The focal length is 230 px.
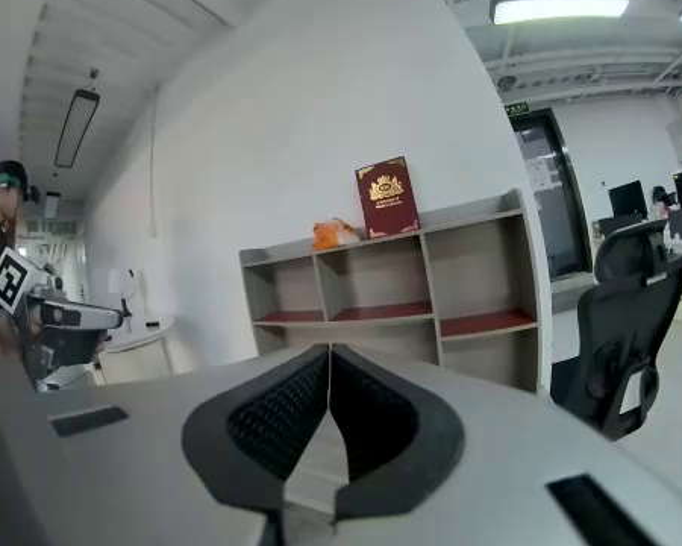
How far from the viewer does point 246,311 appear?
38.73 inches

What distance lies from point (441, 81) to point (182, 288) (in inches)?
62.50

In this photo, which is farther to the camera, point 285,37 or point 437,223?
point 285,37

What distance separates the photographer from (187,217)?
109.8 cm

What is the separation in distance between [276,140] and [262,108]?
20.2cm

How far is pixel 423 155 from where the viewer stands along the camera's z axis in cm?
61.9

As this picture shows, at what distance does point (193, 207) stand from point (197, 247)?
0.229 m

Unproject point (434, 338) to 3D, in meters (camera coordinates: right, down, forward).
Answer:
(0.294, 0.214, 0.699)

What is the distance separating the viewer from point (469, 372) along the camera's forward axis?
0.655m

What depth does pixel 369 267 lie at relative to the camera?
743 mm

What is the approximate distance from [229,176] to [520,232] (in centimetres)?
112.7

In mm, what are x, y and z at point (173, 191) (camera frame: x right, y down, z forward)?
(-1027, -467, 1140)

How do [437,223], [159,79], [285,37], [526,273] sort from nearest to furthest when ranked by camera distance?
[526,273] < [437,223] < [285,37] < [159,79]

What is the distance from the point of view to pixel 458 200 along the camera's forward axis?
23.76 inches

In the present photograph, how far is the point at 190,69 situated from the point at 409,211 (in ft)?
5.879

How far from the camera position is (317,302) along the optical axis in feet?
2.751

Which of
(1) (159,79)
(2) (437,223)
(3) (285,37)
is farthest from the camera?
(1) (159,79)

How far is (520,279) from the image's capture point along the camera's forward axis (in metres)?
0.542

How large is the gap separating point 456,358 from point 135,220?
7.322 ft

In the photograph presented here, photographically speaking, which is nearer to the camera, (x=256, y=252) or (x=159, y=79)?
(x=256, y=252)

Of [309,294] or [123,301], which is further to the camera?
[123,301]

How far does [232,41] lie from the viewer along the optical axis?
0.848 meters

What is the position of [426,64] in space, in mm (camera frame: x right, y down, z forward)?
(299, -686, 551)
